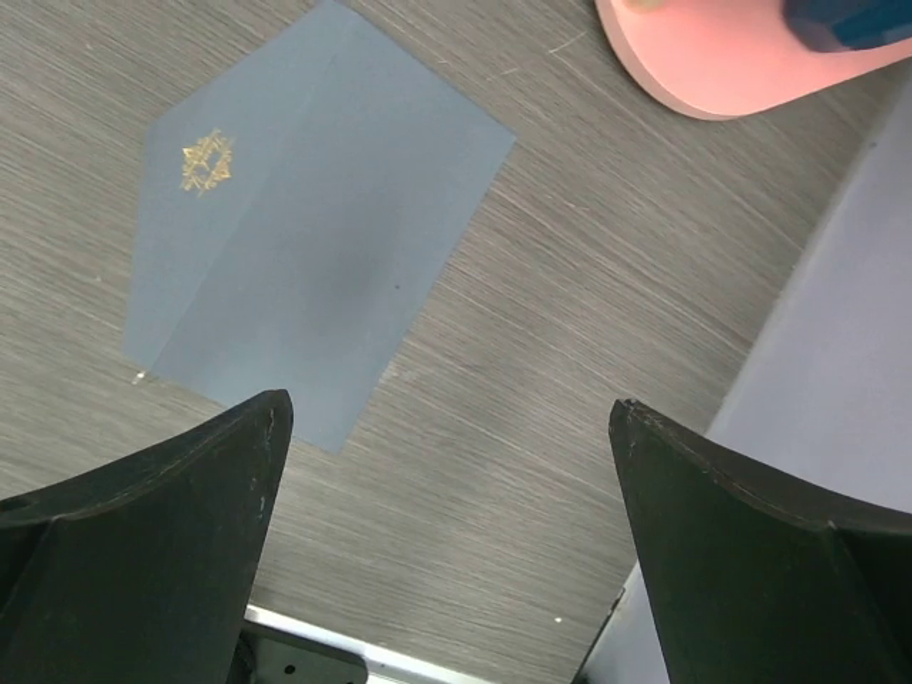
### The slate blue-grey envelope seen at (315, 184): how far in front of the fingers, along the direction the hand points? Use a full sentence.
Measured along the approach axis, the fingertips are short of the slate blue-grey envelope seen at (315, 184) by 17.8 cm.

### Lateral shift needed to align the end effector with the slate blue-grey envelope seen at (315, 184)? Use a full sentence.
The left/right displacement of the slate blue-grey envelope seen at (315, 184) relative to the tool tip is 7.6 cm left.

